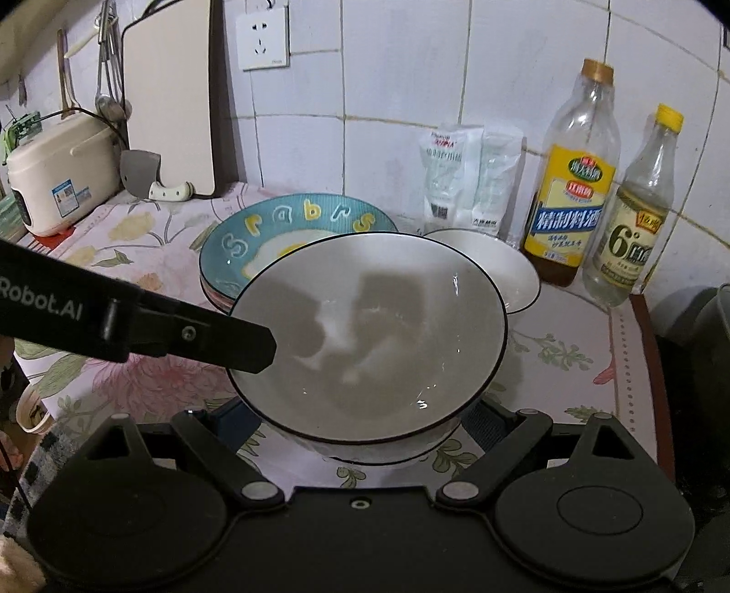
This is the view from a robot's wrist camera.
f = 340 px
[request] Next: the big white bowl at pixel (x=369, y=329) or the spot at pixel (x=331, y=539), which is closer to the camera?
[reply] the spot at pixel (x=331, y=539)
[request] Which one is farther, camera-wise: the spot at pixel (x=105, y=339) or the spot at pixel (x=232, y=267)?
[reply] the spot at pixel (x=232, y=267)
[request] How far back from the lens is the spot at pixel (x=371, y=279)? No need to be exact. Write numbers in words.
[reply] one hundred seventy-two millimetres
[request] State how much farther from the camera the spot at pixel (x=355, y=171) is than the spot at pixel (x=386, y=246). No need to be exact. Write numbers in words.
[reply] two hundred seventy-two millimetres
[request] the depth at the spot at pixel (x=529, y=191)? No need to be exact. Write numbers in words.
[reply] three hundred fifty millimetres
